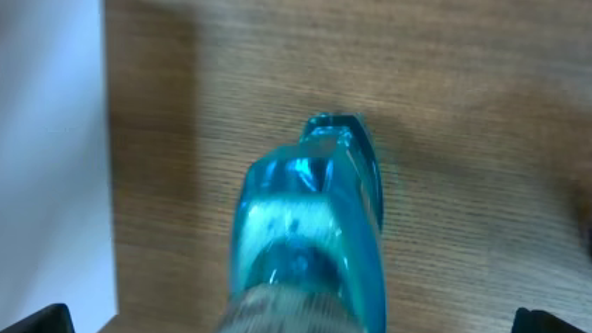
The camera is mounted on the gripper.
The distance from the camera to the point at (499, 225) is 22.7 cm.
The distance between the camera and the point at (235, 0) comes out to 22.4 cm.
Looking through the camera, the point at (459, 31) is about 21.1 cm away.
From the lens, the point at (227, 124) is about 23.8 cm away.
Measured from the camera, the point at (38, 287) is 20.2 cm away.
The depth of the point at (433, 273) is 23.8 cm.
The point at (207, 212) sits 25.1 cm from the camera.
